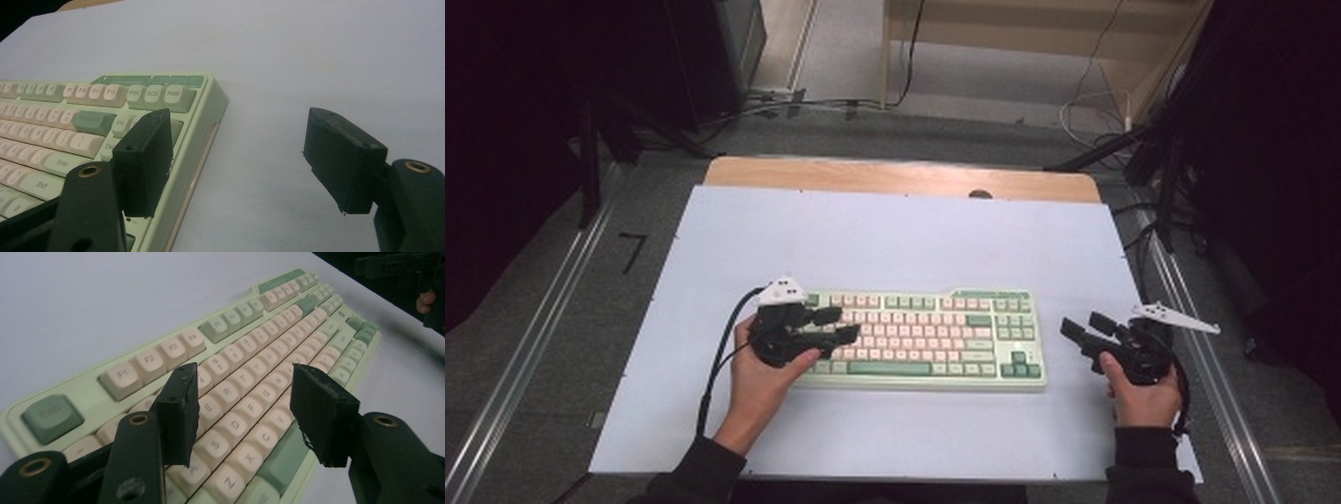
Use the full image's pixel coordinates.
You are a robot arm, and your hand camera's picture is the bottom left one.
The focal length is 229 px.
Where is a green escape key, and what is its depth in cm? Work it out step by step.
Location: (50, 418)
Endpoints: (41, 400), (62, 435)
Size in pixels = sqrt((62 - 41)**2 + (435 - 400)**2) = 41 px
Physical size ~ 1.9 cm
Distance = focal length * physical size / size in pixels = 229 * 1.9 / 41 = 10.6 cm
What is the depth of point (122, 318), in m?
0.21
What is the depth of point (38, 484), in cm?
5.0
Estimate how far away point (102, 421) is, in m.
0.12
